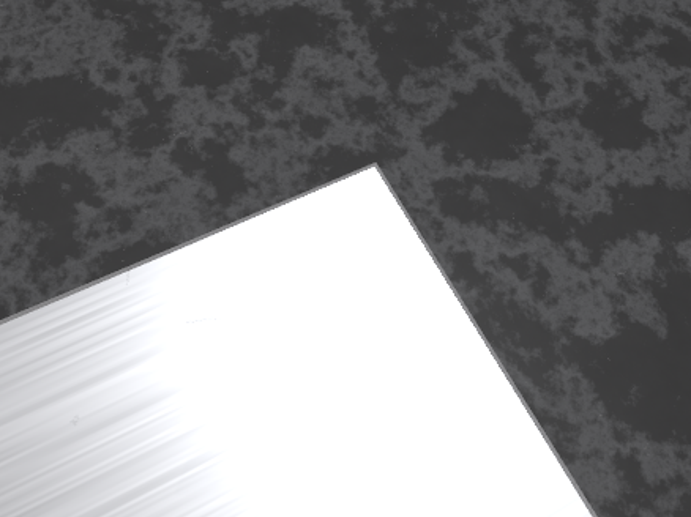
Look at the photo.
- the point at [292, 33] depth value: 111.7 cm.
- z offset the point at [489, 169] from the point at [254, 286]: 87.2 cm.
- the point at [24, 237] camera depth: 94.9 cm.
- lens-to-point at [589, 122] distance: 112.2 cm.
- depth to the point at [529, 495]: 18.7 cm.
